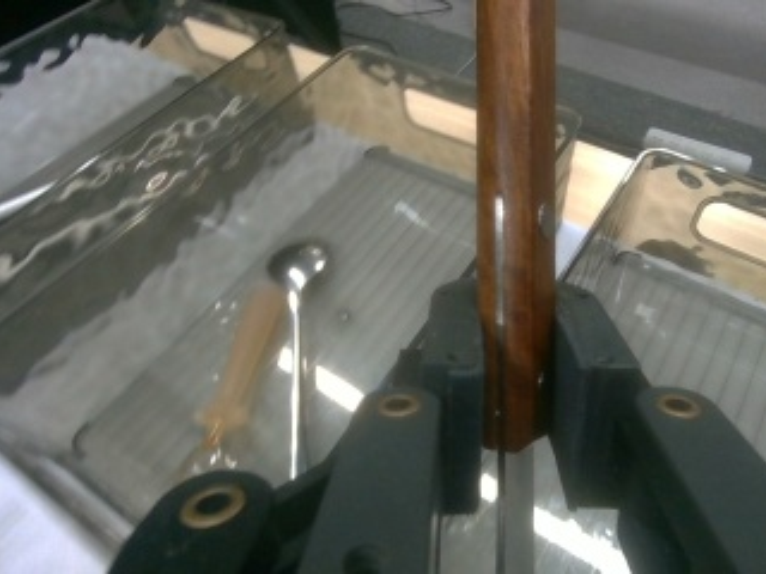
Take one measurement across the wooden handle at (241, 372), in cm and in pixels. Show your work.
Real size ≈ 8.3 cm
Endpoints: (215, 436), (277, 286)
Size in the image = sqrt((277 - 215)^2 + (436 - 286)^2) = 162 px
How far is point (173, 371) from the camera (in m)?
0.276
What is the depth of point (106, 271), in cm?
23.7
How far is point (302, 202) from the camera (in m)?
0.334
